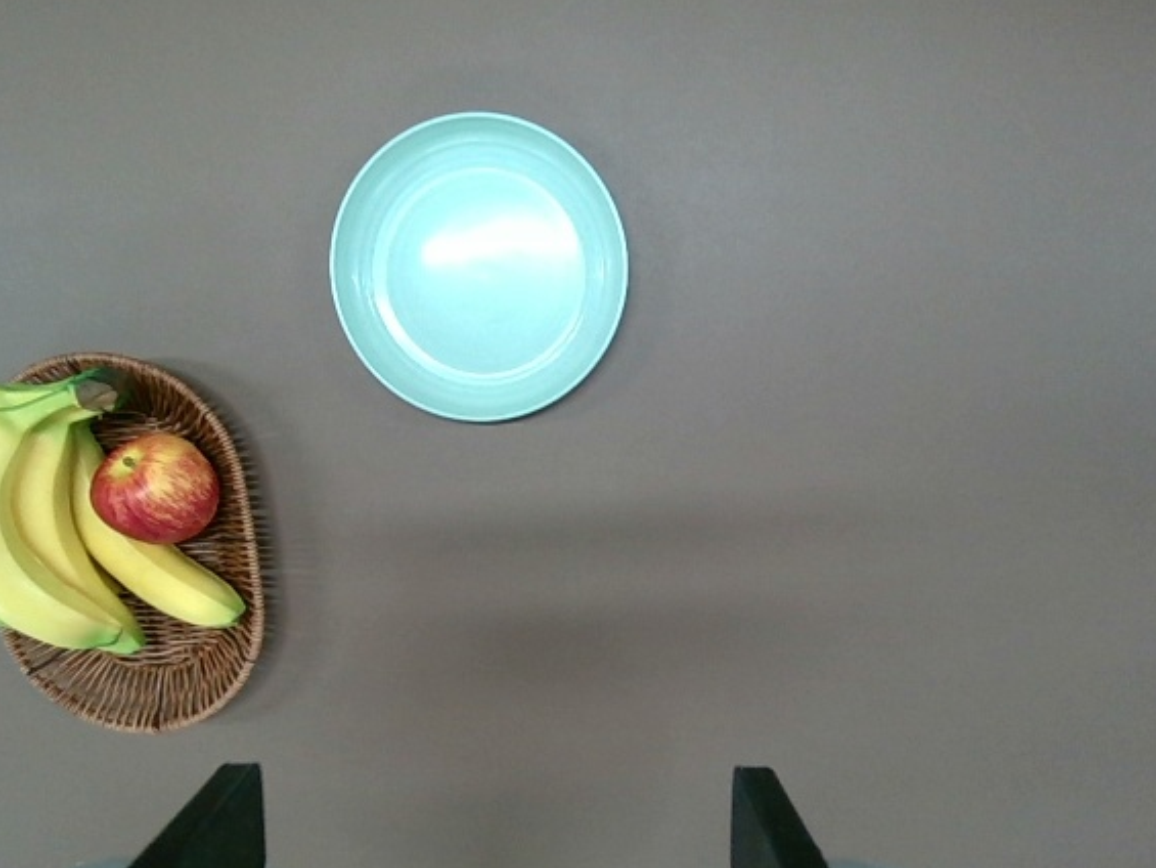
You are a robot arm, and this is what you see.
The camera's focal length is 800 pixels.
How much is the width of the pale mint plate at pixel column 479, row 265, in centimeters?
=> 19.8
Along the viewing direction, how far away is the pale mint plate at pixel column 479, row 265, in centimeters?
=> 54.0
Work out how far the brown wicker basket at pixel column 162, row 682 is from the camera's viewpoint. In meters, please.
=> 0.602
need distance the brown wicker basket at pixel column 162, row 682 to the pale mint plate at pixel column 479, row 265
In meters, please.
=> 0.395
